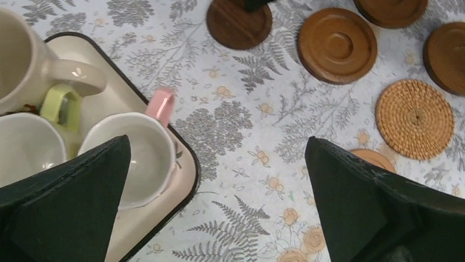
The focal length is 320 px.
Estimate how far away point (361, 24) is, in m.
0.440
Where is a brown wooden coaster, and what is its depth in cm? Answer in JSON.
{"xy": [239, 27], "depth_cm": 43.2}
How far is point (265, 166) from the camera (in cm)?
39.5
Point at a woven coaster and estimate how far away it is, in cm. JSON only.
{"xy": [415, 115], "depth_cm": 42.0}
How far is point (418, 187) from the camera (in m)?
0.088
